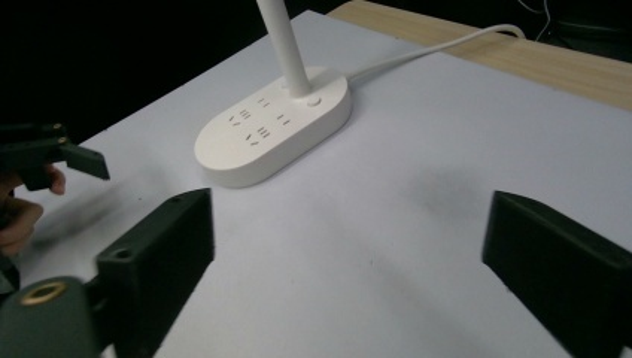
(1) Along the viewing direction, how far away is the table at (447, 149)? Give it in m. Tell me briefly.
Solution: About 0.291 meters.
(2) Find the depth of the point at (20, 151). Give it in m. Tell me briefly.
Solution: Somewhere near 0.262 meters.
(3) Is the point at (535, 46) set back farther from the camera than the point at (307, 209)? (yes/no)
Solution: yes
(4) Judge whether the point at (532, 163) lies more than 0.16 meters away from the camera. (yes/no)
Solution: yes
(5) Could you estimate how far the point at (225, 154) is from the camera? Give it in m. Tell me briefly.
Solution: Looks like 0.319 meters.
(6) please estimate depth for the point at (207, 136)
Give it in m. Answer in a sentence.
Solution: It's about 0.345 meters away.
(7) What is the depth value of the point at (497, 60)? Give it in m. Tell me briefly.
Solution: Roughly 0.358 meters from the viewpoint.
